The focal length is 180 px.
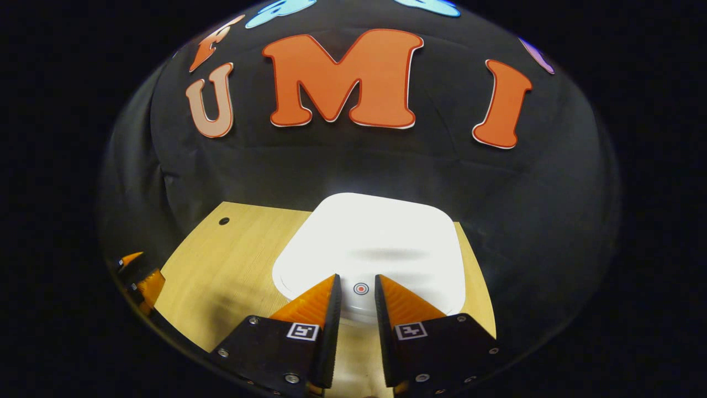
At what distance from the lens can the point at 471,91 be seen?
242mm

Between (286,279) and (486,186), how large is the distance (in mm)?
577

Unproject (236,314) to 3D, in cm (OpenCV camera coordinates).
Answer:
(-31.5, 33.0, 29.9)

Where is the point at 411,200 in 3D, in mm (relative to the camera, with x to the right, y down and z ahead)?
(178, -16, 535)

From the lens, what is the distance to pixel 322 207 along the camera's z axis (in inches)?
9.97

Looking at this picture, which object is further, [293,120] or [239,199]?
[239,199]

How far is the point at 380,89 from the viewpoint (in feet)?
0.944

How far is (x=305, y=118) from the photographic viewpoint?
36.0cm

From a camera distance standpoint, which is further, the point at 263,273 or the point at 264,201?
the point at 264,201

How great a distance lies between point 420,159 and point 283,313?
1.459 ft

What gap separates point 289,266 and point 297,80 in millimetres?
401

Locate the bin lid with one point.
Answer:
(381,237)

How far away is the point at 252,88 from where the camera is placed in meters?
0.289

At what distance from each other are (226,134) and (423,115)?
1.862 feet

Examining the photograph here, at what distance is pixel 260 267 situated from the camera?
0.452m

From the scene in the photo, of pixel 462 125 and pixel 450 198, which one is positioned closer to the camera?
pixel 462 125

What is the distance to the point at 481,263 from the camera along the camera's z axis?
0.618 metres

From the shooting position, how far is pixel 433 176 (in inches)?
17.76
